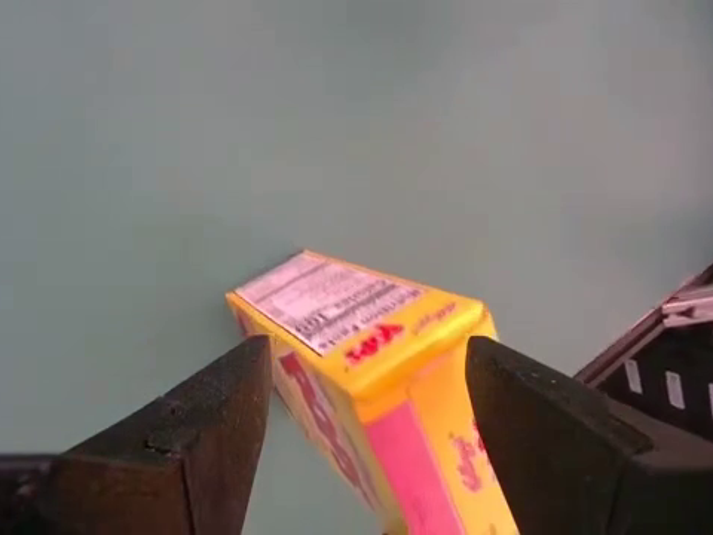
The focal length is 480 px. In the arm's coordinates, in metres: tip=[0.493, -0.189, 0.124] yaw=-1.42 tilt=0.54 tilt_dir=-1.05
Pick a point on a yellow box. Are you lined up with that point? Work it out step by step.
Yellow box: pixel (358, 345)
Where the gripper would land: (340, 340)
Offset right in the image ≈ 0.005 m
Offset up in the image ≈ -0.002 m
Image right, in the arm's axes = (cos(yaw), sin(yaw)) = (cos(-1.42), sin(-1.42)) = (0.150, -0.989)
Image up, in the arm's axes = (-sin(yaw), cos(yaw)) = (0.989, 0.150)
Move = offset right * image right + offset up * image up = 0.005 * (0.150, -0.989) + (-0.002) * (0.989, 0.150) = (-0.001, -0.005) m
New position = tip + move = (0.493, -0.189) + (-0.001, -0.005) = (0.492, -0.194) m
Distance to move = sqrt((-0.001)^2 + (-0.005)^2) = 0.005 m
Lined up (within 0.02 m)? 0.005 < 0.02, so yes
